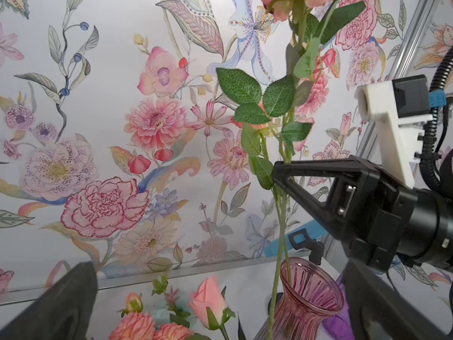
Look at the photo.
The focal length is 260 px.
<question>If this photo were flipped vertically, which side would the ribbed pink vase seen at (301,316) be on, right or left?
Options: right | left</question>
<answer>right</answer>
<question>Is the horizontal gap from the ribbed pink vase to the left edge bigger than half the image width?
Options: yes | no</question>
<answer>yes</answer>
